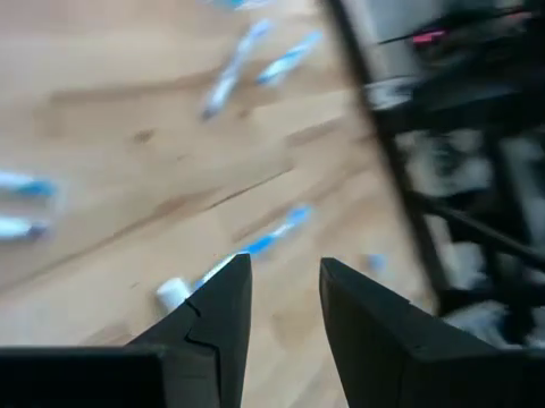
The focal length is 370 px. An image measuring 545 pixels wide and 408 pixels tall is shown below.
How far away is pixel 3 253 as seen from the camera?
0.681 ft

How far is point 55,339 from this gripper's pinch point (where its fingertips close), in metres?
0.18

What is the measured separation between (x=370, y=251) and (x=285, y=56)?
26.9cm

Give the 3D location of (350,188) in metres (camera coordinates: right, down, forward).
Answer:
(0.100, -0.020, 0.484)

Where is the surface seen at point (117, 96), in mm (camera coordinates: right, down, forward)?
(-121, -84, 281)

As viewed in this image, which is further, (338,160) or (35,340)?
(338,160)

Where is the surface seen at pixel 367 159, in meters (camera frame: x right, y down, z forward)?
(0.134, -0.064, 0.532)

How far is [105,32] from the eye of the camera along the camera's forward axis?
0.28 meters

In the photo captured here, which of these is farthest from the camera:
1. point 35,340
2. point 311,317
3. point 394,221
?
point 394,221

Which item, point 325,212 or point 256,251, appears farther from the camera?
point 325,212

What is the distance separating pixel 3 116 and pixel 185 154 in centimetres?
13.3

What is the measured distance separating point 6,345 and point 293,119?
1.123 feet

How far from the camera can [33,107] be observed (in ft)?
0.78

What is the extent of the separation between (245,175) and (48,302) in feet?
0.66

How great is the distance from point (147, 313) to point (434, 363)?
0.24 m

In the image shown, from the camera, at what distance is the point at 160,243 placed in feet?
0.92

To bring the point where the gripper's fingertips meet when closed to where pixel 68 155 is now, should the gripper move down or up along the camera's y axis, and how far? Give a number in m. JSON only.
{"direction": "up", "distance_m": 0.053}

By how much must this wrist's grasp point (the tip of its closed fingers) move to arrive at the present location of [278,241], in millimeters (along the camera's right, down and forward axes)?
(2, 18, 262)

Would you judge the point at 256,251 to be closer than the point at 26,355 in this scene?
No

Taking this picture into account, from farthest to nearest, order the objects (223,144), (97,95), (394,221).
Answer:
(394,221), (223,144), (97,95)

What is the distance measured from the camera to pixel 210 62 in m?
0.36

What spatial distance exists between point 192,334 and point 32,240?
20.8 cm

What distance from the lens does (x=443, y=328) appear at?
66 millimetres

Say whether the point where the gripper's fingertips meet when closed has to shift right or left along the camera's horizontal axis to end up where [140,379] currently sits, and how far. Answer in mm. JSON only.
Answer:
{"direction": "left", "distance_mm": 17}

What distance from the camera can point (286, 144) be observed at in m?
0.41

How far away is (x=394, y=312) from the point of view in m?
0.07

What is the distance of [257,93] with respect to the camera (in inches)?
15.66
